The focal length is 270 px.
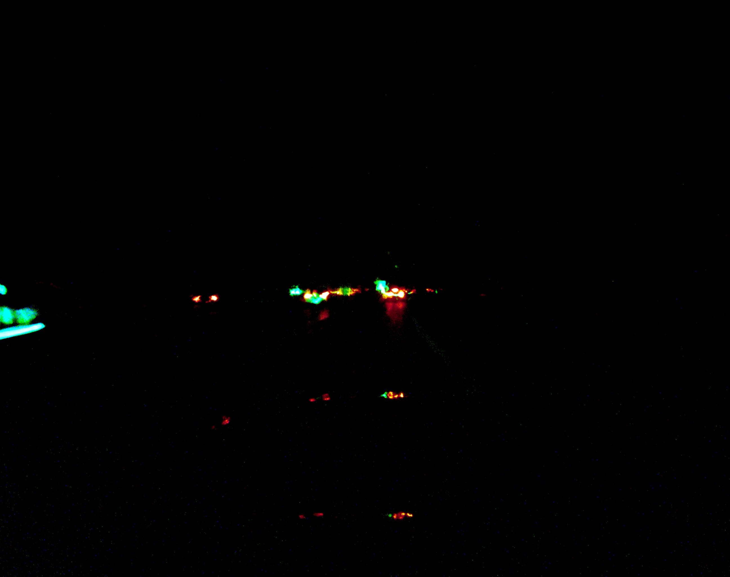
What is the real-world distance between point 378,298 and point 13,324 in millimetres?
59846

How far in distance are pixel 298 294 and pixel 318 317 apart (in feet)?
23.4

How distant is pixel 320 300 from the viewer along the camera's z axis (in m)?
21.5

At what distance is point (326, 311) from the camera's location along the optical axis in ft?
60.8

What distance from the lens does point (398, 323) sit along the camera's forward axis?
11619 mm

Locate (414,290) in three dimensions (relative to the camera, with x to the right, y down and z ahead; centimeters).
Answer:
(905, 82, 5490)

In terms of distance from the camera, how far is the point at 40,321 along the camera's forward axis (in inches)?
496

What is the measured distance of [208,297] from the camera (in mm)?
20043

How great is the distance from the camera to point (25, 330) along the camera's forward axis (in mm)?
11414

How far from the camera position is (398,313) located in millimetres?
16539

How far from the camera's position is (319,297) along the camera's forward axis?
21587mm

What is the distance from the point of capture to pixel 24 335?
9465 millimetres

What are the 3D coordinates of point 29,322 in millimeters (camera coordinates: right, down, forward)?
(-15017, 1551, 12049)

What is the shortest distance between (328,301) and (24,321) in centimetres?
1532

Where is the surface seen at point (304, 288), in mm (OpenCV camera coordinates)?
(-5150, 97, 21529)
